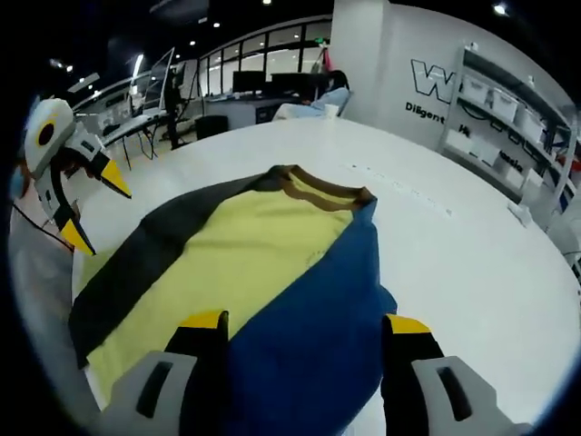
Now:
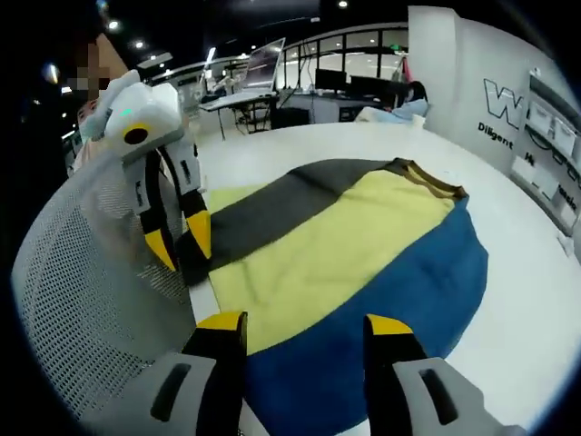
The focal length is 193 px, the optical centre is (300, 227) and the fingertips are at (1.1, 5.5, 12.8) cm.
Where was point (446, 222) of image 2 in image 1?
[333, 250]
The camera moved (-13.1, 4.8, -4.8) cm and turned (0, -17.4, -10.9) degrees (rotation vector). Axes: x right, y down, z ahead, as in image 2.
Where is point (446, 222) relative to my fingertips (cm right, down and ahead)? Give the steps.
Match in image 1: (333, 250)
Lens distortion: too large to triangulate
Depth: about 22.8 cm
Right of the camera: about 21.7 cm
Down from the camera: about -0.8 cm
From the fingertips = (right, down, depth) - fingertips = (21.7, -0.8, 22.8) - (1.1, 5.5, 12.8) = (20.6, -6.3, 10.0) cm
Between the fingers? no
